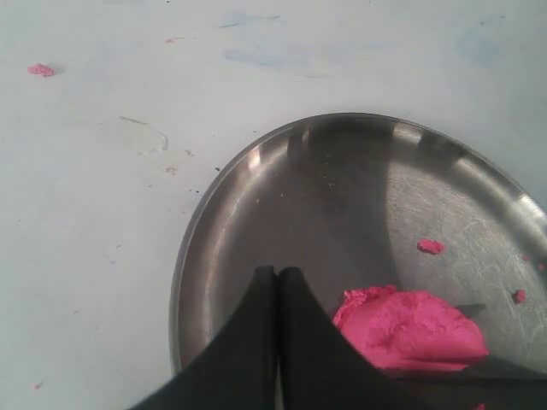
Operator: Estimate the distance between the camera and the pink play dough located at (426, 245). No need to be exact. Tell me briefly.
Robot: That's 10 inches.
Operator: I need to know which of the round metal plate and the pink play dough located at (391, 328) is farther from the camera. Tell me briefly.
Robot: It's the round metal plate.
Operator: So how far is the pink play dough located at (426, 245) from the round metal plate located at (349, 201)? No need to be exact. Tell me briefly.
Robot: About 2 inches apart.
